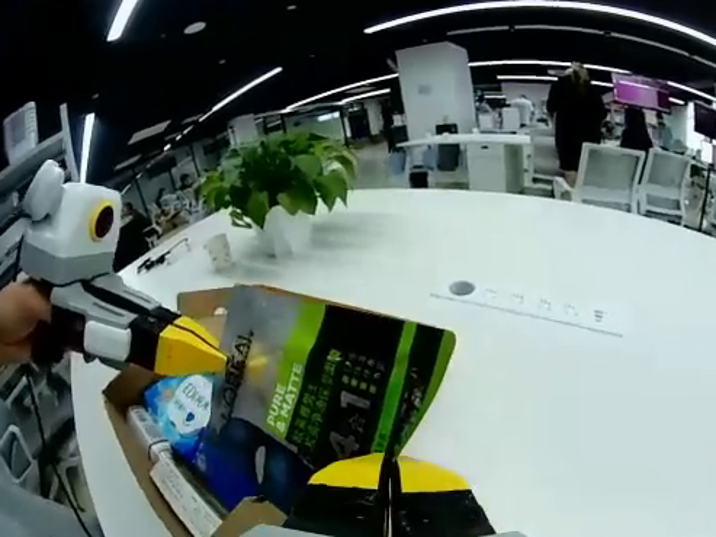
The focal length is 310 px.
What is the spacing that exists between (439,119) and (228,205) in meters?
5.284

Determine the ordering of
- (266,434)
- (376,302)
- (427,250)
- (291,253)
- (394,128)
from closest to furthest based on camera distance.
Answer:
(266,434) < (376,302) < (427,250) < (291,253) < (394,128)

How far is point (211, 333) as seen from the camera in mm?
353

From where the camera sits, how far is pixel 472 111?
485.6 centimetres

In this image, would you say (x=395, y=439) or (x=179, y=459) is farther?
(x=179, y=459)

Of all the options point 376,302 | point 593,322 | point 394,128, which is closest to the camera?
point 593,322

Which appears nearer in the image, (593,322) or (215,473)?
(215,473)

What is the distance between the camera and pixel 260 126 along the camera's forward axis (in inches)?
226.51

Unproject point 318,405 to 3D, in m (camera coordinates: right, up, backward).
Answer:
(-0.019, -0.063, -0.131)

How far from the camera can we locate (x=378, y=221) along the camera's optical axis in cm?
81.9

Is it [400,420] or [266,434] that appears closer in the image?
[400,420]

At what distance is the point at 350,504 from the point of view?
0.064 m

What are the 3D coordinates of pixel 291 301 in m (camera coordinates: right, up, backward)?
(-0.036, -0.017, -0.162)

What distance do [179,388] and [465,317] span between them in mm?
400

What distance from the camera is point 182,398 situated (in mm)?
318

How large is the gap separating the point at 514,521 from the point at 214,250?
81.9 centimetres

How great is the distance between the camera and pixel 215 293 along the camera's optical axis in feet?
1.392

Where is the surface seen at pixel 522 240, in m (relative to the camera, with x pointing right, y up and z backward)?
(0.332, 0.067, -0.566)

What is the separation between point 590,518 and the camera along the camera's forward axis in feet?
0.406

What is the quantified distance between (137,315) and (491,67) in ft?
22.325

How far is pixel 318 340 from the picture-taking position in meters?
0.144

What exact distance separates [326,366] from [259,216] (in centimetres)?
50.0

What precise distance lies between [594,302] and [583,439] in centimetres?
23.7
